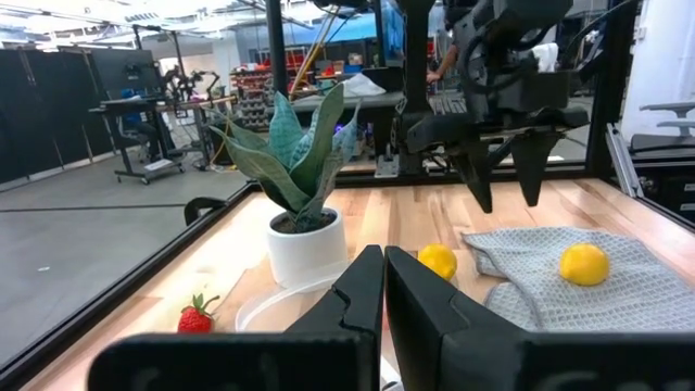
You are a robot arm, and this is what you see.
Operator: From the camera's viewpoint, should the lemon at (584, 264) be moved right or left to close the sideways gap to the potted plant?
A) right
B) left
Robot: B
Operator: If the lemon and the potted plant were both pushed leftward across the camera's view, which of the potted plant or the lemon would be in the lead?
A) the lemon
B) the potted plant
Robot: B
Operator: In top-left-origin pixel coordinates, is the y of the potted plant minus the y of the lemon positive or negative?
A) negative
B) positive
Robot: A
Operator: Going from the bottom of the image toward the top, which do you get to later: the lemon or the potted plant?
A) the lemon
B) the potted plant
Robot: B
